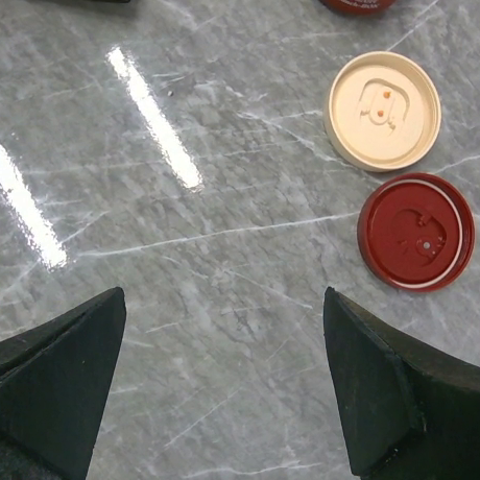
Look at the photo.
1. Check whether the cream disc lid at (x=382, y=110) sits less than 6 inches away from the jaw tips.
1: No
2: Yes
1
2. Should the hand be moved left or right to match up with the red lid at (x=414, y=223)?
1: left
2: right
2
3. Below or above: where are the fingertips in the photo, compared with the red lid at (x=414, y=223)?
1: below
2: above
1
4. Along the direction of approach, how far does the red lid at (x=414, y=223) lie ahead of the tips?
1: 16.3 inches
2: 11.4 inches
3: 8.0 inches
3
